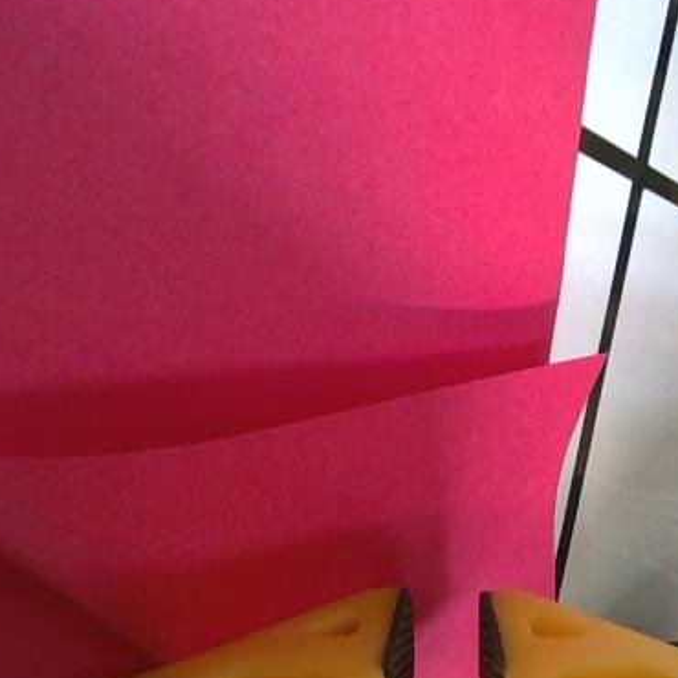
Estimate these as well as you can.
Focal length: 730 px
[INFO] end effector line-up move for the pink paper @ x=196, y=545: Left 2.5 cm, then up 2.4 cm.
